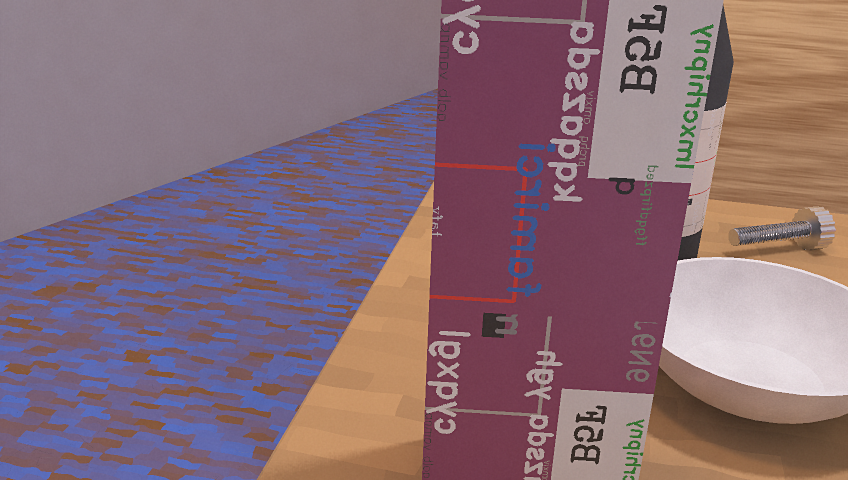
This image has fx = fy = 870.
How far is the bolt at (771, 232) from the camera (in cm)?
58.5
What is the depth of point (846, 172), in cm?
79.0
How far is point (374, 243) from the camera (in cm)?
260.5
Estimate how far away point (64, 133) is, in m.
2.601
